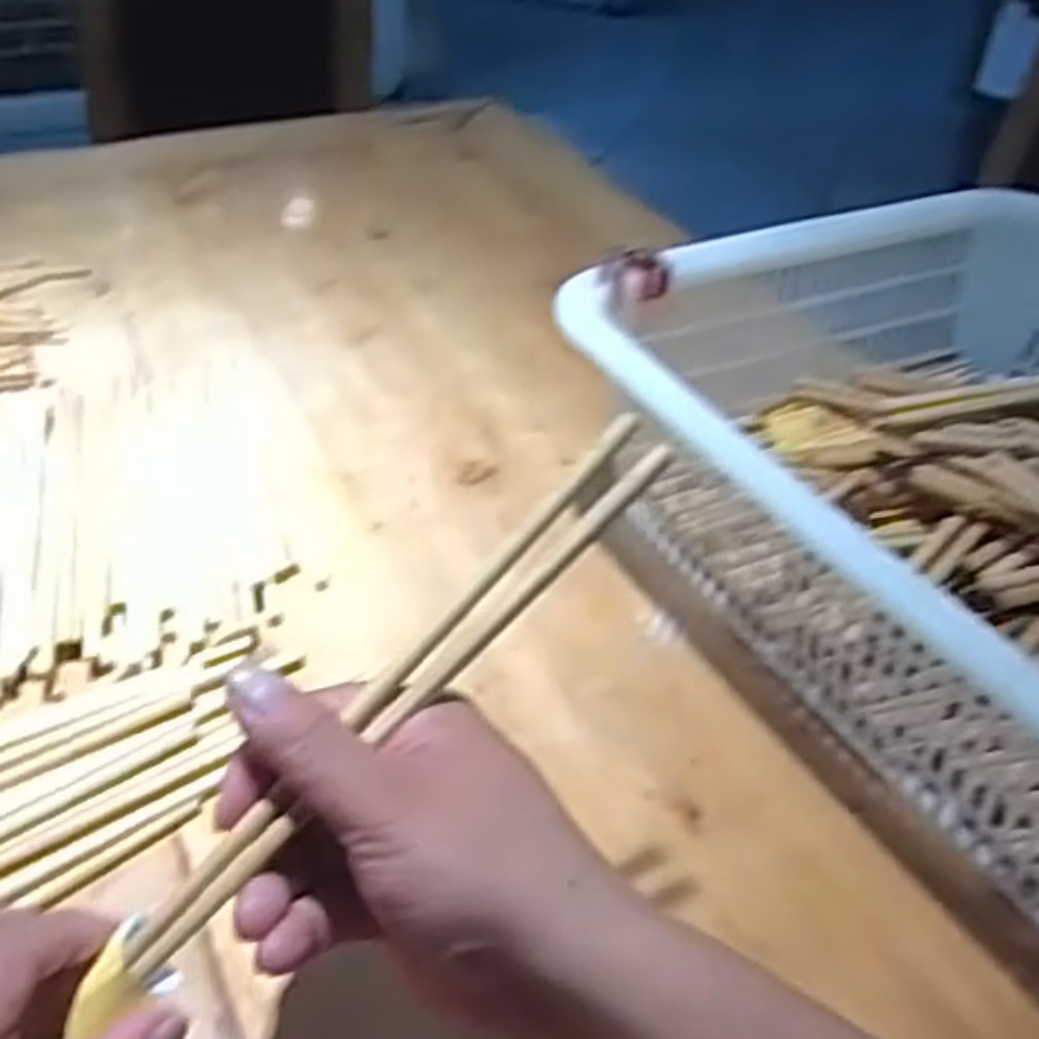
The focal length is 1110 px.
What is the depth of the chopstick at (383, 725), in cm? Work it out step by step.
Opposite edges: (665, 447), (136, 976)
Actual size ≈ 22.1 cm
Size in pixels = √((665 - 136)² + (976 - 447)²) = 748 px
Depth = focal length × actual size / size in pixels = 1110 × 22.1 / 748 = 32.8 cm
